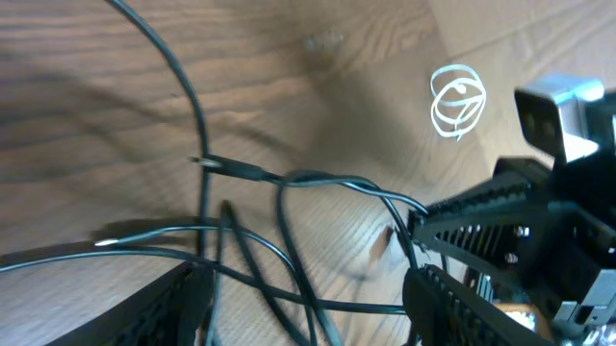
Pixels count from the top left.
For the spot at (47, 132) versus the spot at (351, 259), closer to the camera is the spot at (47, 132).
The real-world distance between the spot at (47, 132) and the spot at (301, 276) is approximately 188 millimetres.
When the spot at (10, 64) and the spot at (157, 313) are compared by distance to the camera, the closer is the spot at (157, 313).
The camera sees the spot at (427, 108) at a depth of 565 millimetres.
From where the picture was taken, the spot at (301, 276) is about 251 millimetres away.
